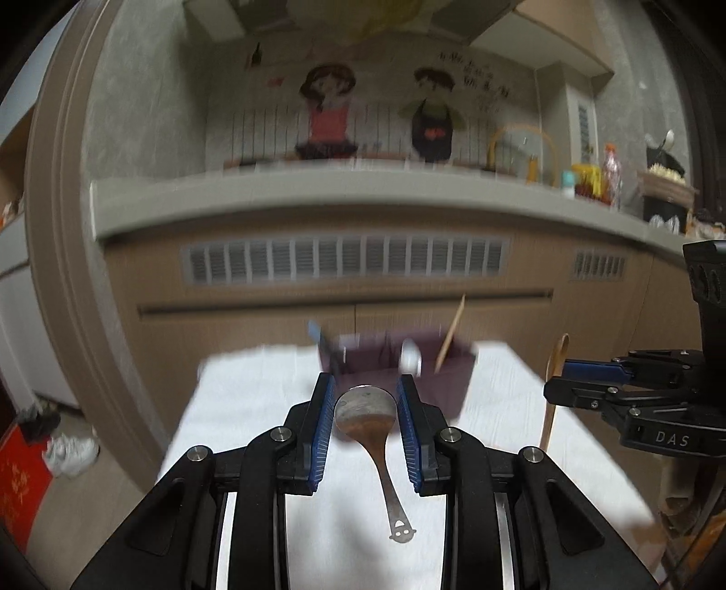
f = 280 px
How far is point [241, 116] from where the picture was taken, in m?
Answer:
0.766 meters
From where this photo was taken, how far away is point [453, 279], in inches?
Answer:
19.1 inches
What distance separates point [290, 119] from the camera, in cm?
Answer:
80.2 centimeters
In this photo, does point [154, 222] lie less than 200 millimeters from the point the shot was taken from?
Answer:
nope
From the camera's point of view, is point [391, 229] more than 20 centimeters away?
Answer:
yep
